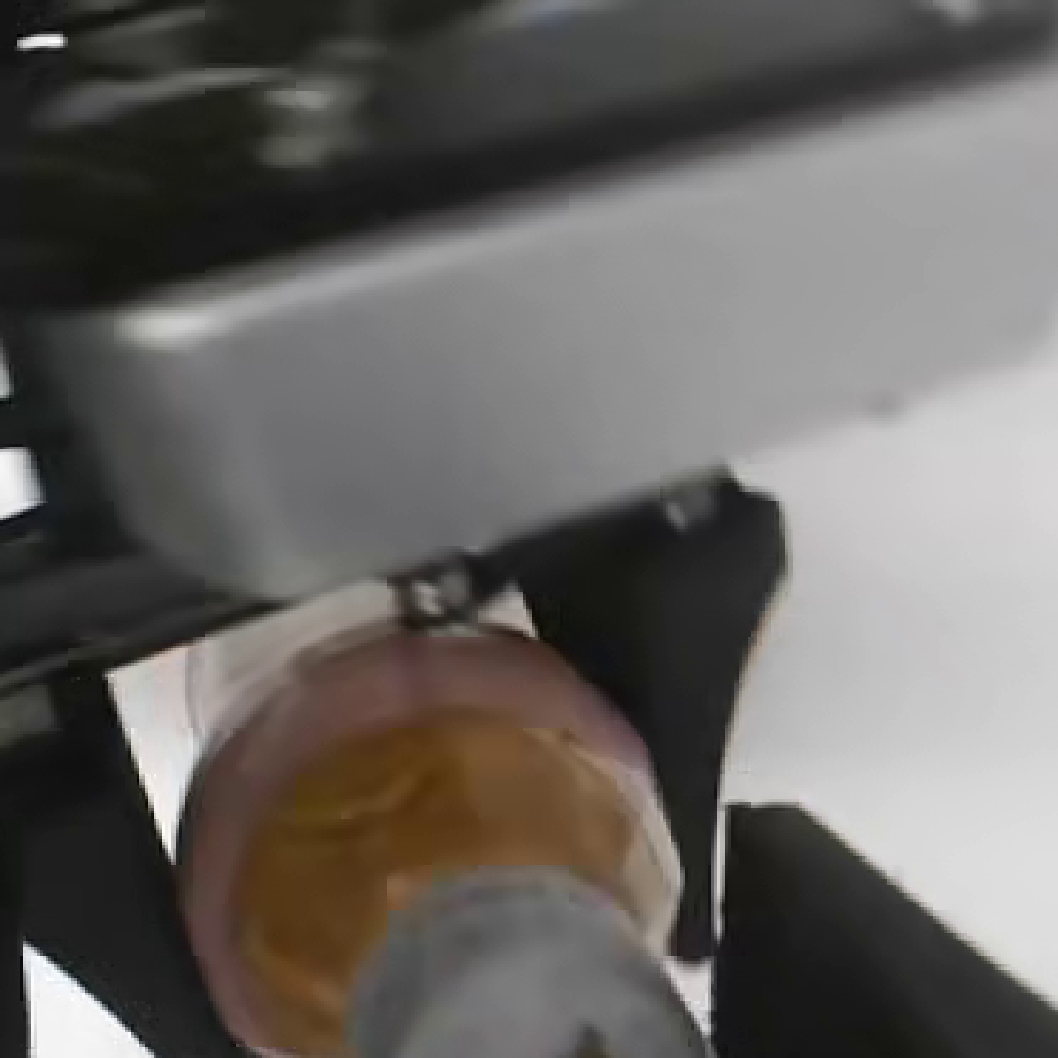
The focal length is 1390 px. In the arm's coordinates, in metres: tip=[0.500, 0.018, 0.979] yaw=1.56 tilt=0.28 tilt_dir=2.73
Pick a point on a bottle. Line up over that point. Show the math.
Bottle: pixel (388, 826)
Spot straight below the gripper: (380, 923)
Error right in the picture ~ 0.003 m
Error up in the picture ~ 0.002 m
Picture right, in the arm's axes = (cos(yaw), sin(yaw)) = (cos(1.56), sin(1.56)) = (0.011, 1.000)
Picture up, in the arm's axes = (-sin(yaw), cos(yaw)) = (-1.000, 0.011)
Move = error right * picture right + error up * picture up = 0.003 * (0.011, 1.000) + 0.002 * (-1.000, 0.011) = (-0.002, 0.003) m
New position = tip + move = (0.500, 0.018) + (-0.002, 0.003) = (0.498, 0.021) m
Length of the move = sqrt((-0.002)**2 + 0.003**2) = 0.004 m
Lined up already (within 0.02 m)? 0.004 < 0.02, so yes
